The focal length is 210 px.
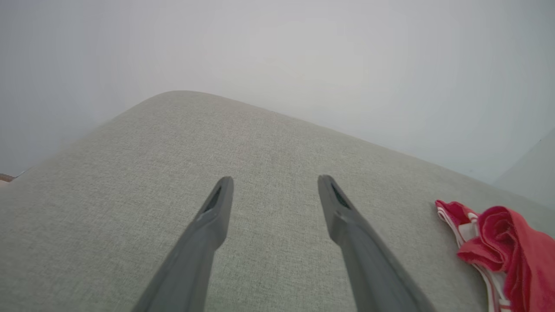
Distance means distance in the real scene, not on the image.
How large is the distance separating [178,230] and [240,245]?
5.8cm

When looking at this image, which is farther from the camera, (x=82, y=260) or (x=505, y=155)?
(x=505, y=155)

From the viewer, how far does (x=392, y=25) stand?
0.472m

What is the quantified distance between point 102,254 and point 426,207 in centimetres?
37.4

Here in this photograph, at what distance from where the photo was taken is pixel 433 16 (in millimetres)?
452

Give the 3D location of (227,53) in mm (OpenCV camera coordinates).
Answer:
(-122, -242, 543)

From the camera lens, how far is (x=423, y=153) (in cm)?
64.5

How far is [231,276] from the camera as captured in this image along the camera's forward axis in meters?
0.174

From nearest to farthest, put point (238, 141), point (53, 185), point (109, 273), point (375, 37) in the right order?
point (109, 273) → point (53, 185) → point (238, 141) → point (375, 37)

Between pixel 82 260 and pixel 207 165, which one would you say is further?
pixel 207 165

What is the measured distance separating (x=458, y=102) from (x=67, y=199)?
0.792 m

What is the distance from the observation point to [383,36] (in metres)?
0.486

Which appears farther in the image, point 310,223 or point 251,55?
point 251,55

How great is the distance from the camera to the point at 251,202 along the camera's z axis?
233 mm

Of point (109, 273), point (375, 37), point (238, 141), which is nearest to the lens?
point (109, 273)

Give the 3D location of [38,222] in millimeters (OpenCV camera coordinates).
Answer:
(-206, 65, 174)

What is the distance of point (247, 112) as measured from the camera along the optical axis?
42.8 centimetres

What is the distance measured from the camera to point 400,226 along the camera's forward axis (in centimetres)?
25.4

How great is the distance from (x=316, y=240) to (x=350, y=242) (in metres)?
0.157

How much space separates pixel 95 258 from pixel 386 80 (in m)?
0.627

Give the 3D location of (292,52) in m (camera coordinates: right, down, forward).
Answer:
(0.041, -0.239, 0.528)

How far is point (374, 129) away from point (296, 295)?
55.0 centimetres

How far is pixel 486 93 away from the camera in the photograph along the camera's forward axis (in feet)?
1.737
